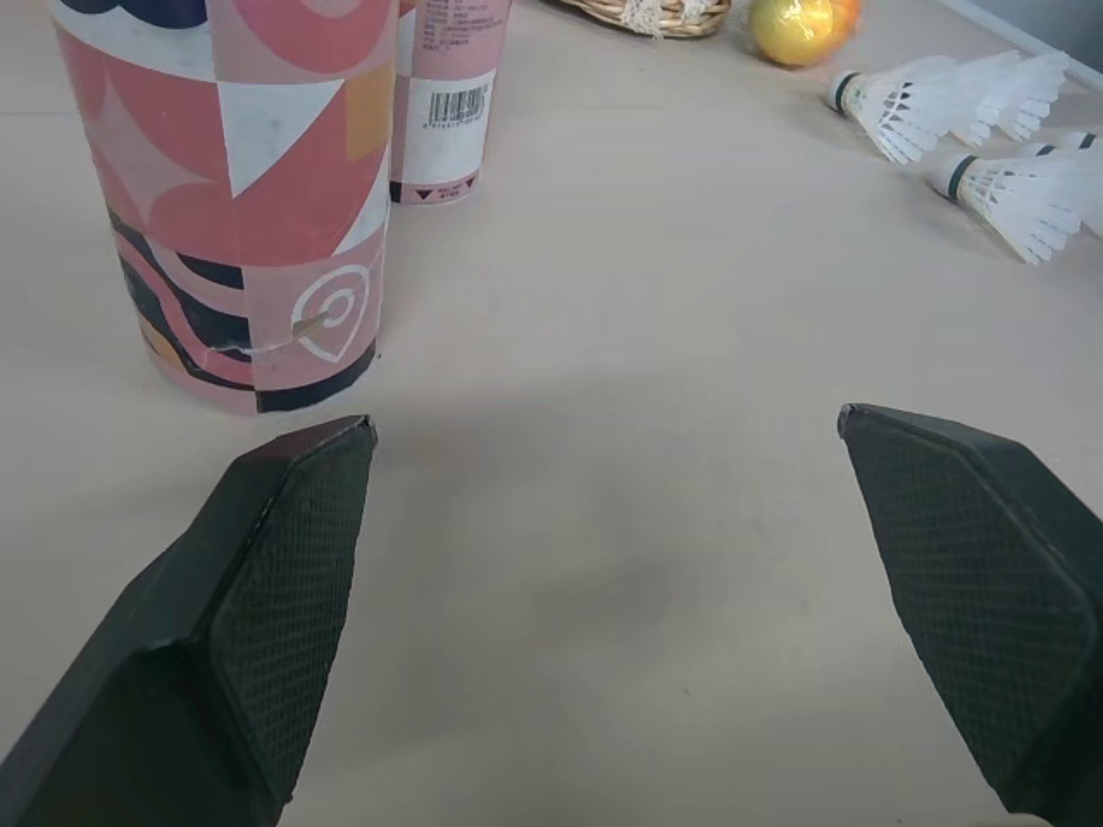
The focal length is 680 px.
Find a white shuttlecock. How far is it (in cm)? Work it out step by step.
Position in the image: (902, 104)
Edges: (889, 72), (905, 161)
Size in pixels = sqrt((905 - 889)^2 + (161 - 72)^2) = 90 px
Actual size ≈ 5.2 cm
Depth = focal length * actual size / size in pixels = 680 * 5.2 / 90 = 39.3 cm
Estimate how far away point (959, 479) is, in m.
0.074
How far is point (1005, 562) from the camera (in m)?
0.067
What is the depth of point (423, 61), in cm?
23.3
